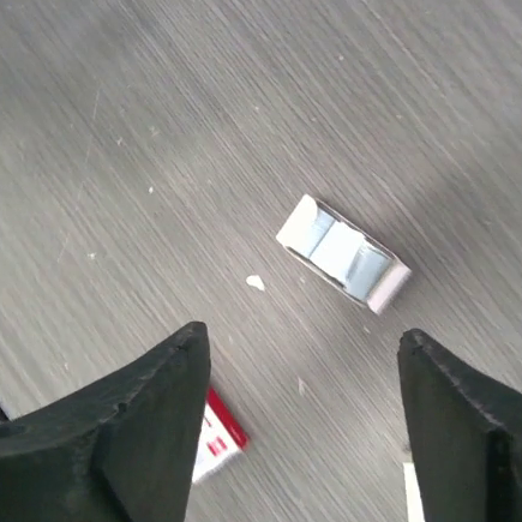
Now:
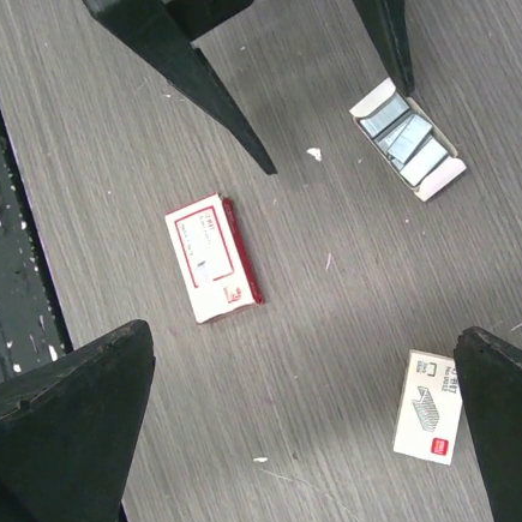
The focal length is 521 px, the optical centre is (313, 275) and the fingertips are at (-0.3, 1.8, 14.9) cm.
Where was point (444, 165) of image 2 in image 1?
[388, 271]
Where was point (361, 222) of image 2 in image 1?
[322, 341]
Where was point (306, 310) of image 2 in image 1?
[293, 438]
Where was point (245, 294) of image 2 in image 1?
[228, 443]
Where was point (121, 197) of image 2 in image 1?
[79, 366]
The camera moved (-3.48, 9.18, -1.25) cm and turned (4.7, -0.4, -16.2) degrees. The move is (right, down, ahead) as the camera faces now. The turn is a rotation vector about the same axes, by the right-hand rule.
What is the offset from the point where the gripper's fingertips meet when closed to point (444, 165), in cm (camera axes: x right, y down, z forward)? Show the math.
In image 1: (388, 271)
Lens distortion: small
Without the rotation = (388, 271) rotated by (-4.7, 0.4, 16.2) degrees = (384, 335)
Parallax in y = 335 - 165 = 170 px
Pixels from centre = 335 - 275 = 60 px
Depth = (focal length * move down - pixels from centre * move ahead) / parallax = (521 * 9.18 - 60 * (-1.25)) / 170 = (4782.78 - (-75)) / 170 = 4857.78 / 170 = 28.6 cm
Right of the camera = (x - centre x) * depth / focal length = (444 - 313) * 28.6 / 521 = 7.2 cm
Down from the camera = (y - centre y) * depth / focal length = (165 - 275) * 28.6 / 521 = -6.0 cm
From the fingertips = (right, down, depth) - fingertips = (7.2, -6.0, 28.6) - (-0.3, 1.8, 14.9) = (7.5, -7.8, 13.7) cm
Would the fingertips close on that exact spot? no
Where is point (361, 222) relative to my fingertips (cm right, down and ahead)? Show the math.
In image 1: (322, 341)
Lens distortion: small
Without the rotation = (322, 341) rotated by (-4.7, 0.4, 16.2) degrees = (301, 385)
Parallax in y = 385 - 222 = 163 px
Pixels from centre = 385 - 275 = 110 px
Depth = (focal length * move down - pixels from centre * move ahead) / parallax = (521 * 9.18 - 110 * (-1.25)) / 163 = (4782.78 - (-137.5)) / 163 = 4920.28 / 163 = 30.2 cm
Right of the camera = (x - centre x) * depth / focal length = (361 - 313) * 30.2 / 521 = 2.8 cm
Down from the camera = (y - centre y) * depth / focal length = (222 - 275) * 30.2 / 521 = -3.1 cm
From the fingertips = (right, down, depth) - fingertips = (2.8, -3.1, 30.2) - (-0.3, 1.8, 14.9) = (3.1, -4.9, 15.3) cm
Would the fingertips close on that exact spot? no
